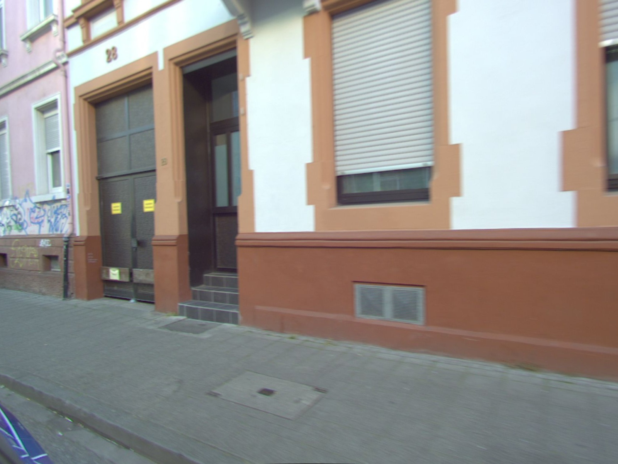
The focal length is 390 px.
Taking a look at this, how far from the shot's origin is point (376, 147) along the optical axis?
435 centimetres

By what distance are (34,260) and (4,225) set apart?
6.11 feet

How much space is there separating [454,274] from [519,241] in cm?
63

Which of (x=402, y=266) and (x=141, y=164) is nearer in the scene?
(x=402, y=266)

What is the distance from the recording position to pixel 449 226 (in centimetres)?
376

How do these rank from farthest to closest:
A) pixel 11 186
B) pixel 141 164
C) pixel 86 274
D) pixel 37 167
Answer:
pixel 11 186 > pixel 37 167 > pixel 86 274 > pixel 141 164

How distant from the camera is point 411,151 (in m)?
4.13

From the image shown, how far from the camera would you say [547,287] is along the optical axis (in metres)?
3.26

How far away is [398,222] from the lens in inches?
159

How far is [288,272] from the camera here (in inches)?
187

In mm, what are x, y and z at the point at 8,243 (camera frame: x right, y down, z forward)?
(-7126, 251, 9240)

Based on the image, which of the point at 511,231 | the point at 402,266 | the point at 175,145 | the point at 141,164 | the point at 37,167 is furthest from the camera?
the point at 37,167

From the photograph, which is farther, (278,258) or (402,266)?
(278,258)

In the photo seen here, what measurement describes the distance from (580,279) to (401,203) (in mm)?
1728

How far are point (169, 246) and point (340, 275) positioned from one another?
2.98 m

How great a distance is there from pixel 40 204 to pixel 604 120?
32.3 ft

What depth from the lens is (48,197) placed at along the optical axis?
26.5ft

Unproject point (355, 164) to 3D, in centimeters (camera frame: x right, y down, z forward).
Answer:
(54, -77, 448)

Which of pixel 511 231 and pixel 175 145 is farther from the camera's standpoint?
pixel 175 145

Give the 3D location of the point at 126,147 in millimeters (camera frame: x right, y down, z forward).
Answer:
(-3246, -1457, 6917)

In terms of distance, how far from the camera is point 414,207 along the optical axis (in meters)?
3.94

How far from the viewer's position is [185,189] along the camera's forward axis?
604cm

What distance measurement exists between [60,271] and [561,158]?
345 inches
